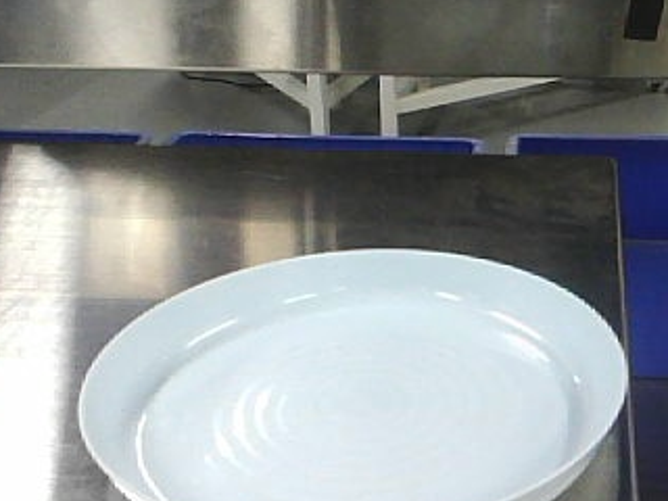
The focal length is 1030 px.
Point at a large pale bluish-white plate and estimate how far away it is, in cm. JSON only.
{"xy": [301, 401], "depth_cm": 36.9}
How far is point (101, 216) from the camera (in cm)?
52.5
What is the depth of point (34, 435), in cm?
35.5
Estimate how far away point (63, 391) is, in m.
0.379
